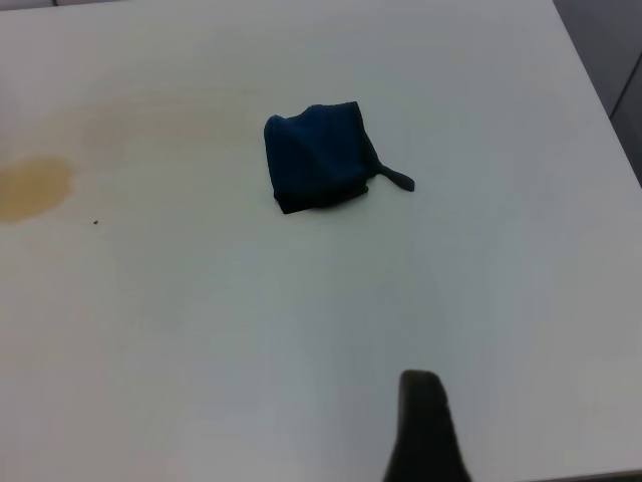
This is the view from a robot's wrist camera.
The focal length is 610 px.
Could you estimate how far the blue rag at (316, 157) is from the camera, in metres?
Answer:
The depth is 0.611 m.
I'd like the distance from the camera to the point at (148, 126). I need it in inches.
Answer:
Depth: 25.7 in.
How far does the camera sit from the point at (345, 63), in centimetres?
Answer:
It's 69.8 cm away.
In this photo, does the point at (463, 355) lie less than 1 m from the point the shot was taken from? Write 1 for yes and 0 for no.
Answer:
1
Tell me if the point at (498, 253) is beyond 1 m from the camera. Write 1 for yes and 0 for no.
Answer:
0
